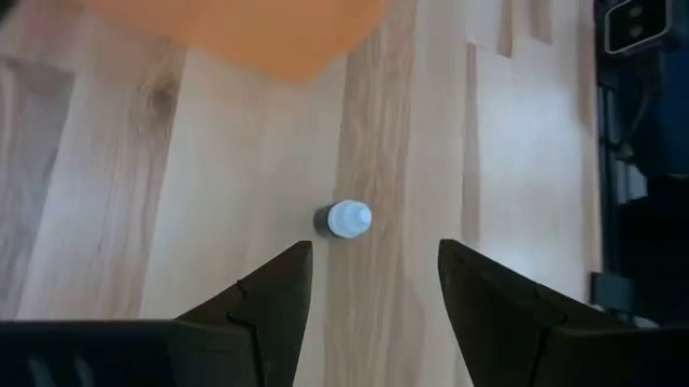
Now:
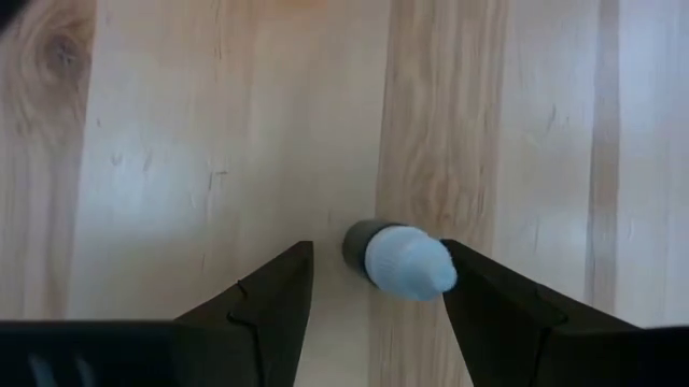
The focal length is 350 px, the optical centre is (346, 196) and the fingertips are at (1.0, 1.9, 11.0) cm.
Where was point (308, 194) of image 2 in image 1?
[294, 190]
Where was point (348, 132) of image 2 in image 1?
[318, 156]
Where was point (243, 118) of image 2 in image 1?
[259, 145]
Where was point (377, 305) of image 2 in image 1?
[333, 252]
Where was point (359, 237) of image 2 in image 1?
[323, 211]
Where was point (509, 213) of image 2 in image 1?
[413, 206]
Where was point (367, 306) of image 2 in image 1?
[327, 251]
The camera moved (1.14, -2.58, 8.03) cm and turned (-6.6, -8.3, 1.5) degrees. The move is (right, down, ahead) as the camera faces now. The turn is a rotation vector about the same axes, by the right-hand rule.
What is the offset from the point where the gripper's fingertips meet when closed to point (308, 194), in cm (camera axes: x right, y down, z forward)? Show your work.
In image 1: (294, 190)
Lens distortion: small
Without the rotation = (294, 190) rotated by (6.6, 8.3, -1.5) degrees = (344, 150)
Shift in y = 150 - 194 = -44 px
Pixels from centre = 150 - 196 = -46 px
Depth = (focal length · move down - pixels from centre · move ahead) / shift = (350 · (-2.58) - (-46) · 8.03) / (-44) = (-903 - (-369.38)) / (-44) = -533.62 / (-44) = 12.1 cm
Right of the camera = (x - centre x) · depth / focal length = (308 - 346) · 12.1 / 350 = -1.3 cm
Down from the camera = (y - centre y) · depth / focal length = (194 - 196) · 12.1 / 350 = -0.1 cm
Offset = (right, down, depth) - fingertips = (-1.3, -0.1, 12.1) - (1.0, 1.9, 11.0) = (-2.3, -2.0, 1.1) cm
Would the fingertips close on that exact spot? no
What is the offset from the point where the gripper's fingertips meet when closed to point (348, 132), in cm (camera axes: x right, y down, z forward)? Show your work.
In image 1: (318, 156)
Lens distortion: small
Without the rotation = (318, 156) rotated by (6.6, 8.3, -1.5) degrees = (367, 115)
Shift in x = 367 - 348 = 19 px
Pixels from centre = 367 - 346 = 21 px
Depth = (focal length · move right - pixels from centre · move ahead) / shift = (350 · 1.14 - 21 · 8.03) / 19 = (399 - 168.63) / 19 = 230.37 / 19 = 12.1 cm
Right of the camera = (x - centre x) · depth / focal length = (348 - 346) · 12.1 / 350 = 0.1 cm
Down from the camera = (y - centre y) · depth / focal length = (132 - 196) · 12.1 / 350 = -2.2 cm
Offset = (right, down, depth) - fingertips = (0.1, -2.2, 12.1) - (1.0, 1.9, 11.0) = (-0.9, -4.1, 1.1) cm
Would the fingertips close on that exact spot? no
